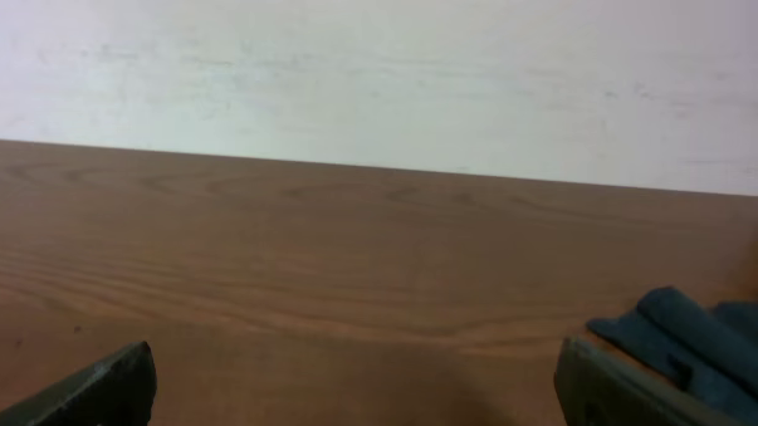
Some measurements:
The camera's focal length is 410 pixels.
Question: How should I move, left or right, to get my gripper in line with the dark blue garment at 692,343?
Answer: Hmm, right.

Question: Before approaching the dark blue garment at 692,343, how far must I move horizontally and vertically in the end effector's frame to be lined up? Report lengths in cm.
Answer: The gripper should go 25.2cm to the right and 13.5cm down.

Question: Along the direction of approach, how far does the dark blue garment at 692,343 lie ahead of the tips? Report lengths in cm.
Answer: Close to 16.7cm.

